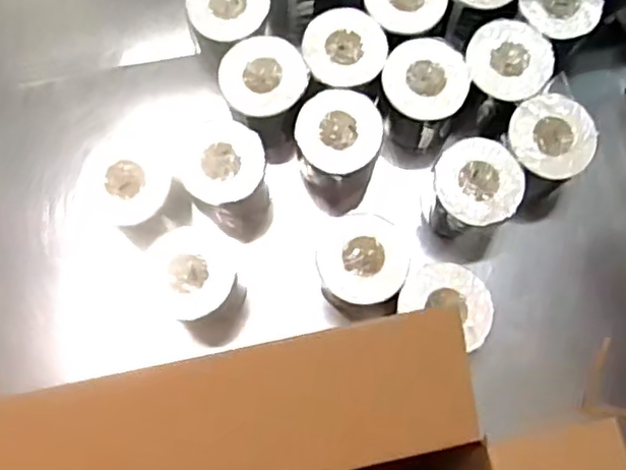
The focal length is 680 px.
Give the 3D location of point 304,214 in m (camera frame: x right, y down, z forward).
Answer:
(-0.010, -0.026, 0.824)

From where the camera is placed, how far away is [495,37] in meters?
0.722

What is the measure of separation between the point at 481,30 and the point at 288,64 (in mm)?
217

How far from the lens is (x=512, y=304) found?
0.774m

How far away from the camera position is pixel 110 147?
0.719 metres

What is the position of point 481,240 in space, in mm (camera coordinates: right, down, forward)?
(197, 6, 790)

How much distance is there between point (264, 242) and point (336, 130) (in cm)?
18.6

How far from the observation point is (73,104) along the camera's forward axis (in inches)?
33.44

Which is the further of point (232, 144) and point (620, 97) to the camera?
point (620, 97)

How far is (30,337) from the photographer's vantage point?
0.792 metres

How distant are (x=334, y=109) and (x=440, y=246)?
21.5 cm

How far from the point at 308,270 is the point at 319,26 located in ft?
0.932

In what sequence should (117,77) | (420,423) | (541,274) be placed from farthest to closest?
(117,77) > (541,274) > (420,423)

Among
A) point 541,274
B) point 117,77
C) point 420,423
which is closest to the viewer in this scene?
point 420,423

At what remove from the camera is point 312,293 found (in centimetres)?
81.2

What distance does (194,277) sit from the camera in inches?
27.02

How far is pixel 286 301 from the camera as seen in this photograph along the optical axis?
2.683 feet

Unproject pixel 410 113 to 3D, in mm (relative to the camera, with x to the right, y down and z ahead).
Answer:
(105, -131, 721)

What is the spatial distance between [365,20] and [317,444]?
471 mm

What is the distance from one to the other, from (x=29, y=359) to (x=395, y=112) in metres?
0.497

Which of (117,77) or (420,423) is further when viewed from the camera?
(117,77)

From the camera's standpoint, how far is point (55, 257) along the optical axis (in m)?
0.789

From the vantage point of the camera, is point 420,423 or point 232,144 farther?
point 232,144
